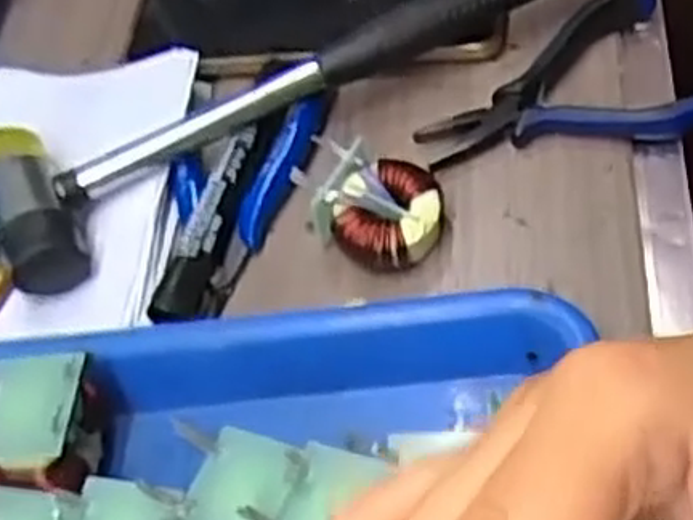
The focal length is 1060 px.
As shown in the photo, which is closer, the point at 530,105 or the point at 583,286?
the point at 583,286

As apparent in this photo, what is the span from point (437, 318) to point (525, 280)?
0.05 meters

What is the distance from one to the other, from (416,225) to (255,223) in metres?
0.07

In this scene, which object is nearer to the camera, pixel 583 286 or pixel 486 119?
pixel 583 286

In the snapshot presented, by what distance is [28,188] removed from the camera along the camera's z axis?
425 mm

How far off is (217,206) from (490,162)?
0.343 feet

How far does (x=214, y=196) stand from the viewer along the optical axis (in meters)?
0.42

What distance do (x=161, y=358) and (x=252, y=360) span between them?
30 millimetres

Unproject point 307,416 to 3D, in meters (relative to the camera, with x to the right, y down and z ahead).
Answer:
(-0.012, 0.053, 0.373)

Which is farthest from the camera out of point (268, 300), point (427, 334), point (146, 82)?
point (146, 82)

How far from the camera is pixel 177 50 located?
45.7cm

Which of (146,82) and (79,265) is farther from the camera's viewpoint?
(146,82)

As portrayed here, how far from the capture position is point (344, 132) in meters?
0.45

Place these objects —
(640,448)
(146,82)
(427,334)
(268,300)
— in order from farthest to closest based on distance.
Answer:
1. (146,82)
2. (268,300)
3. (427,334)
4. (640,448)

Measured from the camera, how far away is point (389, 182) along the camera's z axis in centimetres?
39.7

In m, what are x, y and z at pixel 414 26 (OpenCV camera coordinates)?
(0.028, -0.094, 0.430)

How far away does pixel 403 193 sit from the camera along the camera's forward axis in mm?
393

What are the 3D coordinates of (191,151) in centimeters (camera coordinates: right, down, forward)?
(-5.8, -4.2, 43.7)

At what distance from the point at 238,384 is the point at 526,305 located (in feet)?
0.33

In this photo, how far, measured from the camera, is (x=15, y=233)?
1.343 feet

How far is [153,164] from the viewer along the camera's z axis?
1.414ft

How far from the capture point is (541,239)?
1.295 feet

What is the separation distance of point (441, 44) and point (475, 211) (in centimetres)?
7.8
